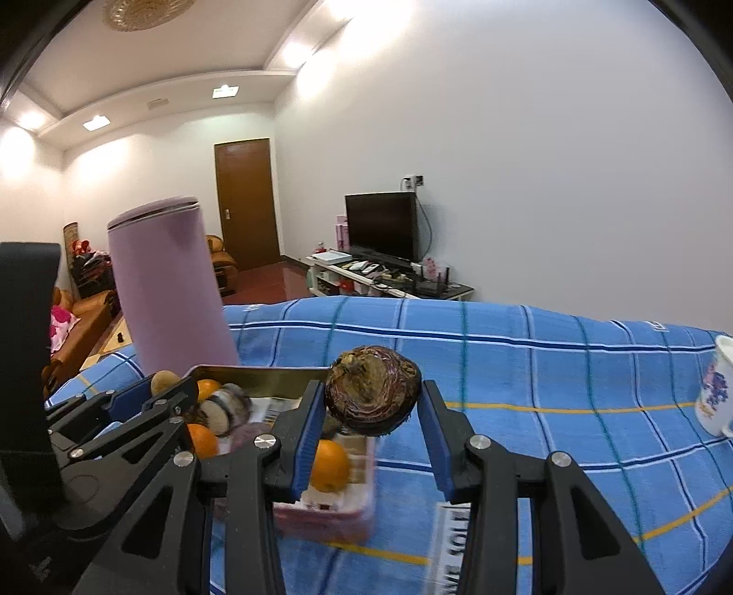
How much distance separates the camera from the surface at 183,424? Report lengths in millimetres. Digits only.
96

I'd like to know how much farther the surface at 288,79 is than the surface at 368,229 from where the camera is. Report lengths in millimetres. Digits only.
691

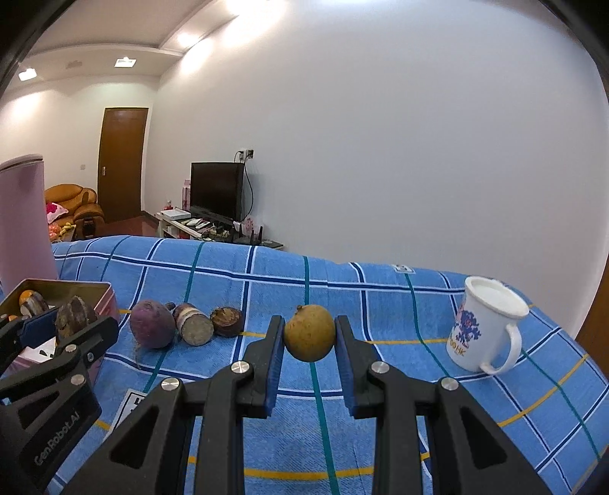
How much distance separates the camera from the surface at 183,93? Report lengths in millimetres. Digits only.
2171

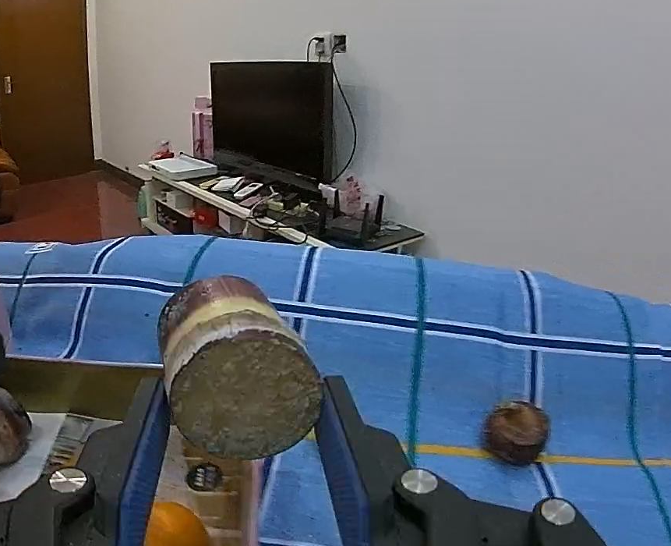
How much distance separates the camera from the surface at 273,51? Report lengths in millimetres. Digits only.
1971

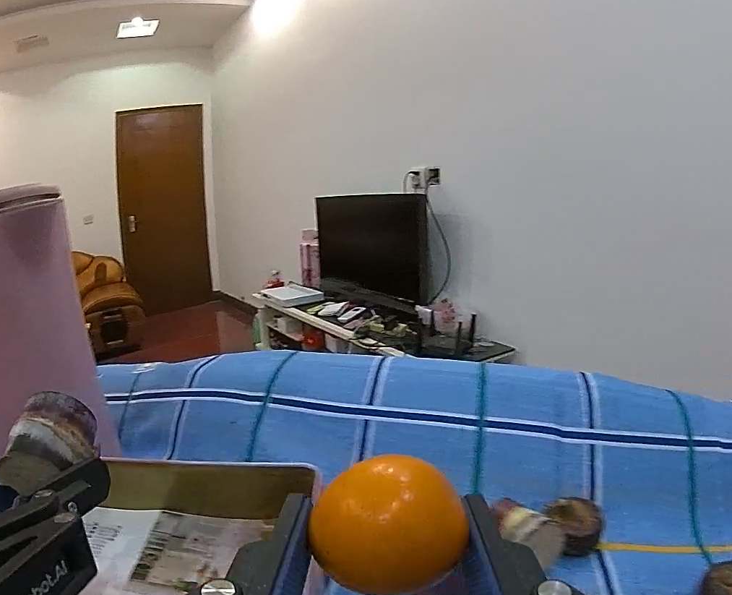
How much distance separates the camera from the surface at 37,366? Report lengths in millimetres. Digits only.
239

